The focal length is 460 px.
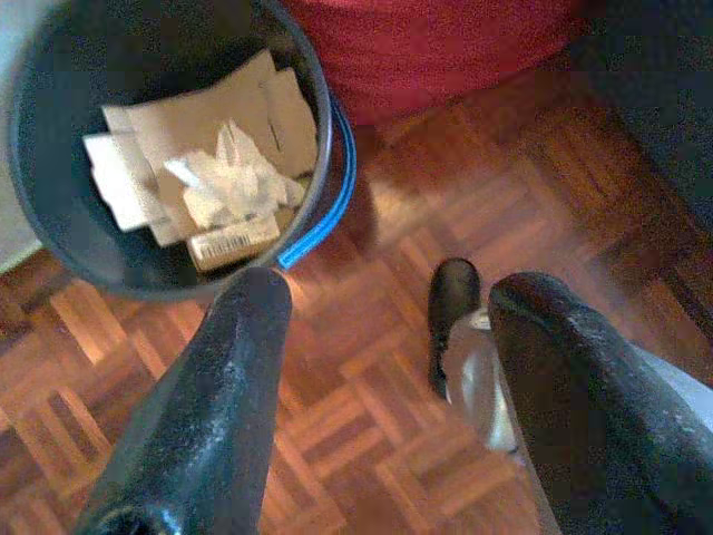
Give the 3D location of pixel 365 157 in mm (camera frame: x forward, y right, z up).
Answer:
(636, 14, 155)

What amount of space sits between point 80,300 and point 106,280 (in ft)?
1.144

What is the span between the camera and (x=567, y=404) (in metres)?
0.069

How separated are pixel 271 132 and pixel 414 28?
0.180 m

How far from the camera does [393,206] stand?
63.5 cm

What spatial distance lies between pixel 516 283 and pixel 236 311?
56mm

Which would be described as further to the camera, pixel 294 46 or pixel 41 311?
pixel 41 311

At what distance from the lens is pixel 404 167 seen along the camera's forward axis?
2.075 ft

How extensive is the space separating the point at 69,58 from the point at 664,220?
2.394 ft

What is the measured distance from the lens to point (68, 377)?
2.247ft

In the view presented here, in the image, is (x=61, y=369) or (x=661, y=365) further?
(x=61, y=369)

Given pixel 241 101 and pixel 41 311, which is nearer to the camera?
pixel 241 101

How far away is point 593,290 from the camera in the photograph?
0.612 m

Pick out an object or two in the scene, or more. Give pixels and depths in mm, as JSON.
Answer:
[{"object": "parquet floor", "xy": [368, 447], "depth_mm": 645}, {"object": "dark waste bin", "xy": [324, 134], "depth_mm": 363}]

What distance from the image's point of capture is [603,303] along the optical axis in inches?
24.06

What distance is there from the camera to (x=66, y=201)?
0.439 m

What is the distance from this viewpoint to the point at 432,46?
0.477 meters

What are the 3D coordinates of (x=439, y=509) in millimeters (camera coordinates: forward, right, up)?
(636, 119, -346)
